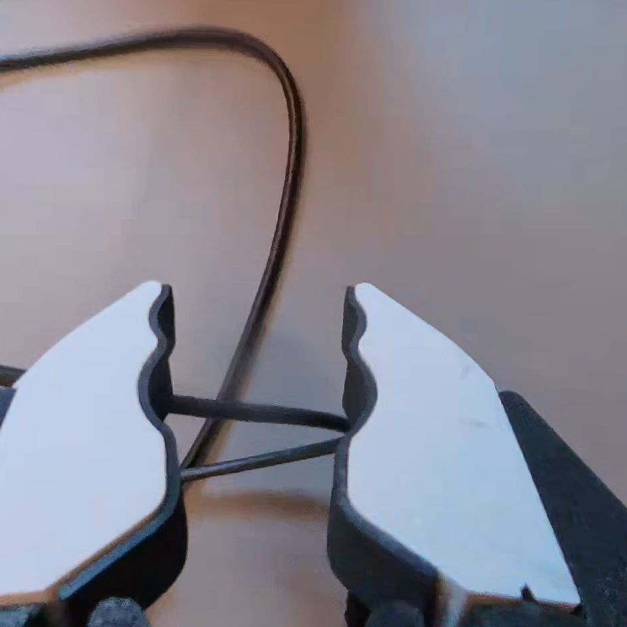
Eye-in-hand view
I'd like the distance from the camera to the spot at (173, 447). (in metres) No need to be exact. 0.08
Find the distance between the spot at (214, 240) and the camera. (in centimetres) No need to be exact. 19
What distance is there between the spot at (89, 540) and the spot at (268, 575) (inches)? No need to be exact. 6
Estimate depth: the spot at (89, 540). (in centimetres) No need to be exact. 6
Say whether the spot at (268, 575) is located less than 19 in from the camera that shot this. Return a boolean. True
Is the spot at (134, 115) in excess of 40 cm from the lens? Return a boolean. False
